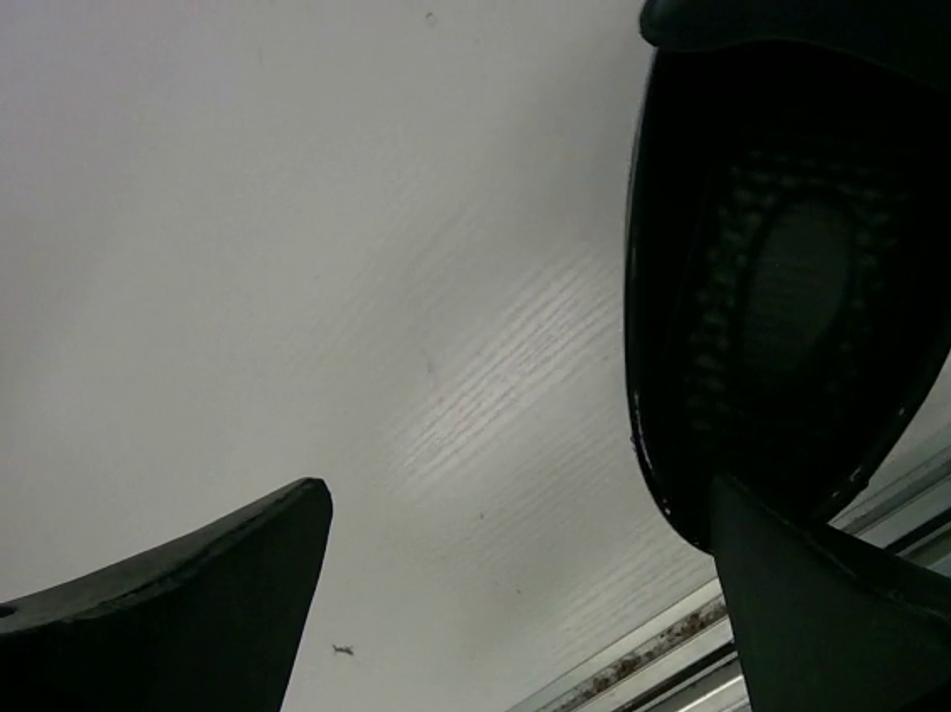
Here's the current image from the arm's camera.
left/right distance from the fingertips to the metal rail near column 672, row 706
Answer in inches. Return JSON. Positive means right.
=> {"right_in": 2.4}
